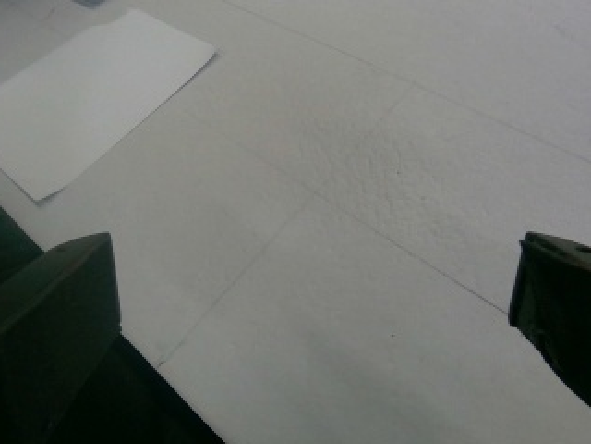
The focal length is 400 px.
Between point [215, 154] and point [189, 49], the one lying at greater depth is point [189, 49].
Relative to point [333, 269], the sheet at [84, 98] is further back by 6.5 cm.
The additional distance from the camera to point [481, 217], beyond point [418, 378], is 3.1 cm.
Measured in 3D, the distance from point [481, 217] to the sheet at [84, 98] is 23.8 cm.
